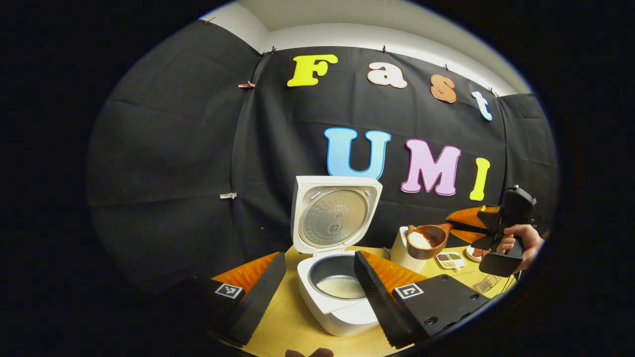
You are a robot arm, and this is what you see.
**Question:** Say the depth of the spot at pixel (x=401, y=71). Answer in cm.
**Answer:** 63.4

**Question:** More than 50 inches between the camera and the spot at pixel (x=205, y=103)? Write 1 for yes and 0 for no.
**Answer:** 0

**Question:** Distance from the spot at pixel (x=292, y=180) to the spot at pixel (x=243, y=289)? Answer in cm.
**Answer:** 73.4

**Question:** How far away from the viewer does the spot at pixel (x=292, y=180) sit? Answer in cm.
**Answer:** 79.6

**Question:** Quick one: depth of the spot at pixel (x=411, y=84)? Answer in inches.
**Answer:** 25.1

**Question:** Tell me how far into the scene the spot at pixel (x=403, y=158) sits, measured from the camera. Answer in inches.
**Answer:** 27.6

